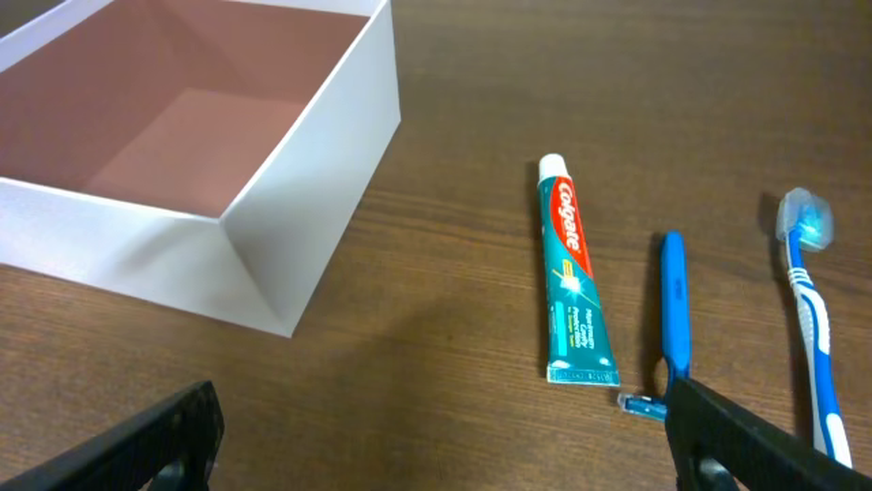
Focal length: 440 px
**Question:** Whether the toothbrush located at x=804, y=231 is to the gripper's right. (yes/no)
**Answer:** yes

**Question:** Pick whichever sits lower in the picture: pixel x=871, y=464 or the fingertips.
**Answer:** pixel x=871, y=464

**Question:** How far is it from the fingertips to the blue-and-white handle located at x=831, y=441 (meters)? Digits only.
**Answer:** 0.196

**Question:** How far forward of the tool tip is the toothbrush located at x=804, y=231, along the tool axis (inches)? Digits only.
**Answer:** 6.3

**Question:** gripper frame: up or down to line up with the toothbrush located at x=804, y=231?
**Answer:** down

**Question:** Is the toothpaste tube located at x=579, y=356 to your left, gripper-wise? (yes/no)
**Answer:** no

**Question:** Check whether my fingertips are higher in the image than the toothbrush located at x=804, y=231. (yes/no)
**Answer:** no

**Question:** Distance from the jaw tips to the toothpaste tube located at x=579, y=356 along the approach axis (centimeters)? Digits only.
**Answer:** 9.7

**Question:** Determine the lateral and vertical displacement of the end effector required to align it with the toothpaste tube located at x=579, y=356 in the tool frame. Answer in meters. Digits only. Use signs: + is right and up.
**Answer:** [0.070, -0.065]

